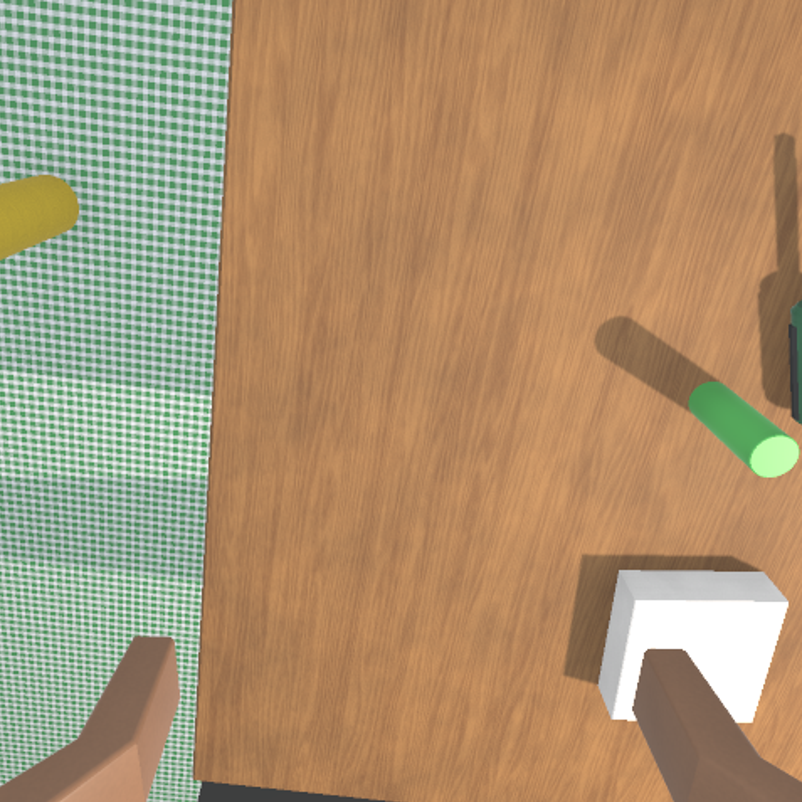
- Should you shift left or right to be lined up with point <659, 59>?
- Right
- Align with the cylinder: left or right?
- Right
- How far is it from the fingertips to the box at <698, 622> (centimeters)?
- Approximately 36.3 cm
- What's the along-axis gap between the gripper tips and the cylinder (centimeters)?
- Approximately 21.4 cm
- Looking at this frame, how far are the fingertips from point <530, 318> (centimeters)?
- Approximately 28.2 cm
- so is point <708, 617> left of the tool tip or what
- No
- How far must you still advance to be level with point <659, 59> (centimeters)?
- Approximately 26.7 cm
